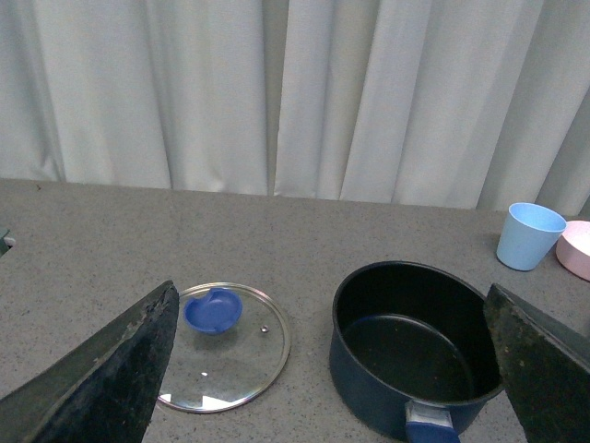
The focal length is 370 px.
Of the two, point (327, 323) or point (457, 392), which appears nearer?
point (457, 392)

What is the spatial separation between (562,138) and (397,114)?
29.8 cm

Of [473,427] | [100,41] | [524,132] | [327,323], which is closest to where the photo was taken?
[473,427]

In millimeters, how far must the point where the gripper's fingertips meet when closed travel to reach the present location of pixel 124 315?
52

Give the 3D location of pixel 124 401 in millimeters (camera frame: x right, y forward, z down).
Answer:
(-34, 74, 35)

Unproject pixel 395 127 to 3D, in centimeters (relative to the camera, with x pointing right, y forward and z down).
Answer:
(16.8, 61.4, -16.7)

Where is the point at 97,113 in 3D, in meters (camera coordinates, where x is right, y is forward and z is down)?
(-0.335, 0.620, -0.194)

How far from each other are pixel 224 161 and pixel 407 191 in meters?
0.346

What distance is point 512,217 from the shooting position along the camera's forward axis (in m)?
0.537

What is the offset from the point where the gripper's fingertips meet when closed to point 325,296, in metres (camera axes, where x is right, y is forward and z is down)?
(0.031, 0.388, 0.073)

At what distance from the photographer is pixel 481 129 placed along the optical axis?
24.70 inches

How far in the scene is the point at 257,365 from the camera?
0.392 metres

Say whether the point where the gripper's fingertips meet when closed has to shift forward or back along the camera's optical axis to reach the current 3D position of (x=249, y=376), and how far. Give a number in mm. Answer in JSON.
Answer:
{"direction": "forward", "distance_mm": 281}

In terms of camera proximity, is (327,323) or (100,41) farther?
(100,41)

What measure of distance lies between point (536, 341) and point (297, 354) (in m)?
0.356

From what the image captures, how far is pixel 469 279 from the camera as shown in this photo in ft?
1.783

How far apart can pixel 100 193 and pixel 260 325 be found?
42.6 cm

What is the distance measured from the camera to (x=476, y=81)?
579 millimetres

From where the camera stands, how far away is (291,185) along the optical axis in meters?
0.688

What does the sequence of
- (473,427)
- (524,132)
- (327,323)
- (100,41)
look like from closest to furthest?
(473,427) < (327,323) < (100,41) < (524,132)

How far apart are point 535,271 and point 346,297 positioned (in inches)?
14.28

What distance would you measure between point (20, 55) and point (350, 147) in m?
0.561

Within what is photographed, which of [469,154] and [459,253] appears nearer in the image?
[459,253]

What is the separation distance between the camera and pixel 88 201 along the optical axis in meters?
0.642

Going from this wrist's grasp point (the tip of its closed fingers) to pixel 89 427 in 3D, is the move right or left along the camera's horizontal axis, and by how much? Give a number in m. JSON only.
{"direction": "left", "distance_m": 0.046}

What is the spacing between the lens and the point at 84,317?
0.433m

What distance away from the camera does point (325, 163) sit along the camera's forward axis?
0.673 m
